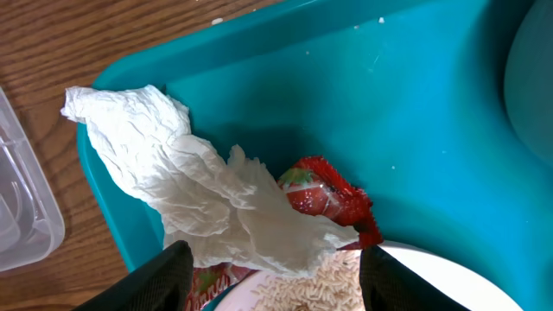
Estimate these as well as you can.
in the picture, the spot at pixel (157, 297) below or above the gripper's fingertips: below
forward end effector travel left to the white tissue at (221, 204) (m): 0.030
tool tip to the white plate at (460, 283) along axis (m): 0.025
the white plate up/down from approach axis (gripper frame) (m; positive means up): -0.044
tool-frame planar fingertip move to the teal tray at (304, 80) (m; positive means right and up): (0.014, 0.045)
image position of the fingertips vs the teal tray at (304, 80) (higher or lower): lower
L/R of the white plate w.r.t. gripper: right
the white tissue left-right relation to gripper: left
